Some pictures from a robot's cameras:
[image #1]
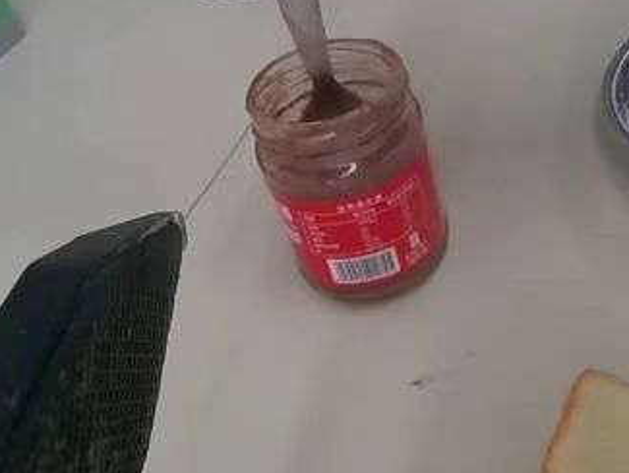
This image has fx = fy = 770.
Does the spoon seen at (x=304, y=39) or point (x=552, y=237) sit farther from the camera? point (x=552, y=237)
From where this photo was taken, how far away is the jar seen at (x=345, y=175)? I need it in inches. 9 in
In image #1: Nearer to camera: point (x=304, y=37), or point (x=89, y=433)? point (x=89, y=433)
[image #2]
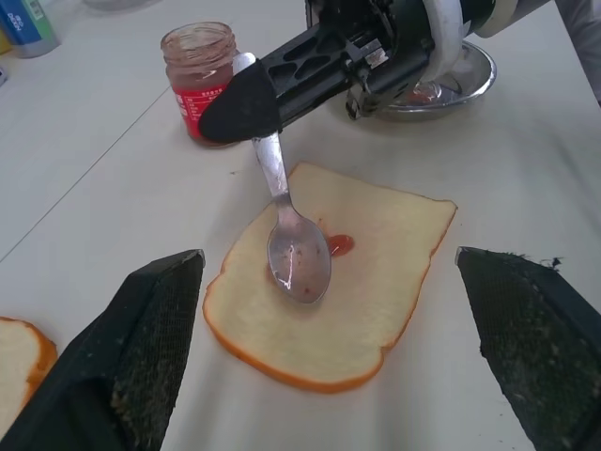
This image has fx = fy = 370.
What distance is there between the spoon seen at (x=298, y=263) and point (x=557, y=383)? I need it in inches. 5 in
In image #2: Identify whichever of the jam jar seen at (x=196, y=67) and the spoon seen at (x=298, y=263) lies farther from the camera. the jam jar
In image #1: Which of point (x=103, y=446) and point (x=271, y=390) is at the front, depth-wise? point (x=103, y=446)
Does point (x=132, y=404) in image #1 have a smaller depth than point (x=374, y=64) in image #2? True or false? true
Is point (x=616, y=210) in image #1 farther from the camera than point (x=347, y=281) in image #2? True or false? true
